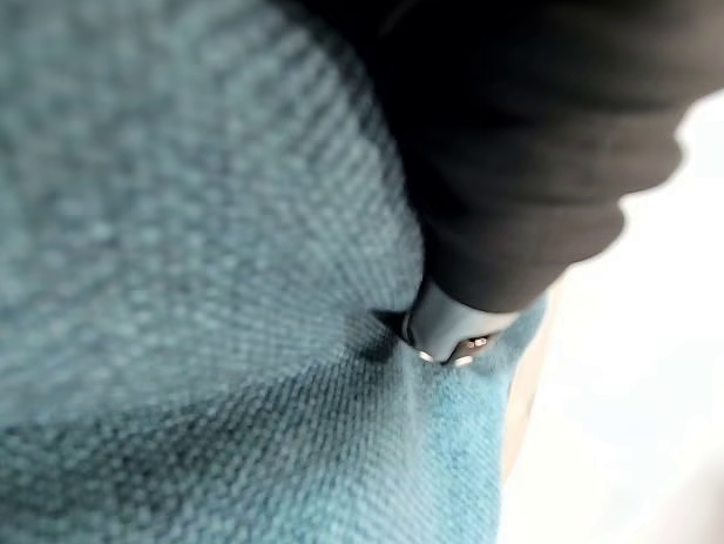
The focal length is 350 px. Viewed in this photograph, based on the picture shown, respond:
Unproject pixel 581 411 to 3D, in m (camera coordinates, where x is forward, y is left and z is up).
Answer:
(0.750, -0.473, -0.301)

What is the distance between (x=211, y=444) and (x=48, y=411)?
0.080 feet

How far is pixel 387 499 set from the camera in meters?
0.073

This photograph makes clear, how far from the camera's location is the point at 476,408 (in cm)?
10.6

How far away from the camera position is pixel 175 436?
61 mm

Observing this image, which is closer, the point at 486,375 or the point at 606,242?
the point at 606,242

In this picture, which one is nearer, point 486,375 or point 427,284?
point 427,284

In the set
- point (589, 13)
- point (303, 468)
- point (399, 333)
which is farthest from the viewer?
point (399, 333)

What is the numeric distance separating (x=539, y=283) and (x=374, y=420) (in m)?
0.046

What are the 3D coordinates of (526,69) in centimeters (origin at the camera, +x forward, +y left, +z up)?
(5.0, -2.3, 2.8)

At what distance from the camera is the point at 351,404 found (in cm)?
7.6

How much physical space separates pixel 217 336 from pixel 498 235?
0.054m

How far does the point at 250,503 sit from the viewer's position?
2.34 inches

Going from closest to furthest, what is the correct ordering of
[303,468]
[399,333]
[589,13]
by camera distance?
[589,13] < [303,468] < [399,333]

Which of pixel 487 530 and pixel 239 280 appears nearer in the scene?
pixel 239 280

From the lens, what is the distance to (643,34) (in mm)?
45

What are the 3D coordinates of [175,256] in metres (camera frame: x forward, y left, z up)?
(0.054, 0.028, 0.002)

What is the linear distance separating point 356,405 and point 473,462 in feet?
0.152

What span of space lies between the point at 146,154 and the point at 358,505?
2.75 inches

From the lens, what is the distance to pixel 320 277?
2.70 inches

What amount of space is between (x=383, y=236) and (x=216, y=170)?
32mm

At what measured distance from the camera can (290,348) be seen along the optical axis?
0.240ft

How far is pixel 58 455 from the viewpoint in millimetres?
53
